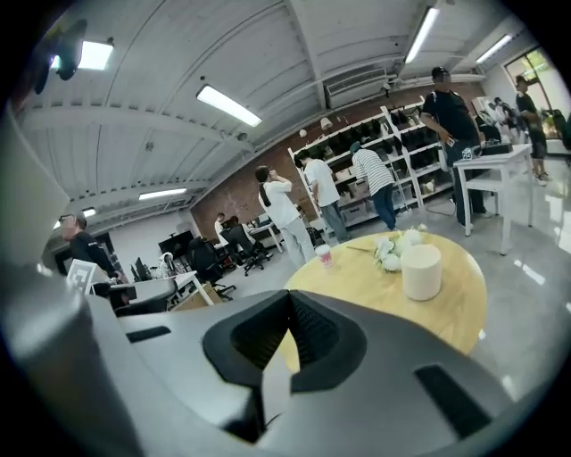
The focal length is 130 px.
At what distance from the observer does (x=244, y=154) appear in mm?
3371

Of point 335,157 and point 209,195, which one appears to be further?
point 209,195

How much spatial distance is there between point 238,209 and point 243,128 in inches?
88.41

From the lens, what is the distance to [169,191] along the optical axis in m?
2.518

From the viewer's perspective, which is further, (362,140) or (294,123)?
(294,123)

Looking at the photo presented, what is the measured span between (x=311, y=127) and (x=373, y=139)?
1462mm

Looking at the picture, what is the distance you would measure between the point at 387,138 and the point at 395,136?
0.545 feet

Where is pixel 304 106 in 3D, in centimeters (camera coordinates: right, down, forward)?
(33.7, -269.7, 244.9)

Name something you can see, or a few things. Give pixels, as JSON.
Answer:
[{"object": "cylinder", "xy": [421, 270]}]

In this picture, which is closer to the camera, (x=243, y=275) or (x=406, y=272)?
(x=406, y=272)

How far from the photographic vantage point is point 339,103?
2243 mm

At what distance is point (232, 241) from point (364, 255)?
2.603 meters

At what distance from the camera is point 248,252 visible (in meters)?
2.588

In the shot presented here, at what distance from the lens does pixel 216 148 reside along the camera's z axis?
246.4 cm

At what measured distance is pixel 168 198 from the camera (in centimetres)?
319.8

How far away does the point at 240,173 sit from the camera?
3.618 metres

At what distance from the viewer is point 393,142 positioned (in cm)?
184.3

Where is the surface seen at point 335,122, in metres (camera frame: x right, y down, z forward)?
(1.038, -2.324, 2.511)
